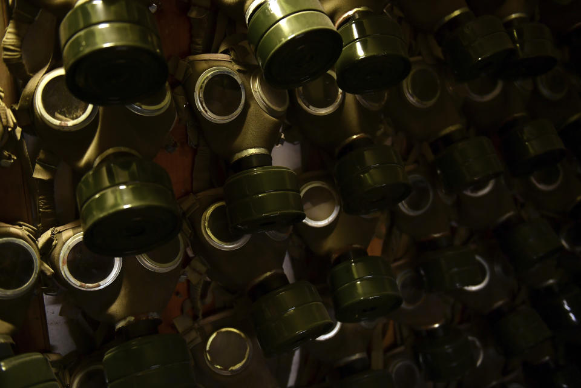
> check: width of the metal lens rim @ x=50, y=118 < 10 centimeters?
yes
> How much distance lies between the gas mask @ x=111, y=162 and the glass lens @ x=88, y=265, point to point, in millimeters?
146 millimeters
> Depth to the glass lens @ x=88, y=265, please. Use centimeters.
96.3 centimeters
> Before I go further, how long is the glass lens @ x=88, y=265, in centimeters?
5.5 centimeters
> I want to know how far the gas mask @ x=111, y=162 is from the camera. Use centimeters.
88.9 centimeters
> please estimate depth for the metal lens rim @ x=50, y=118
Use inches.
36.0 inches
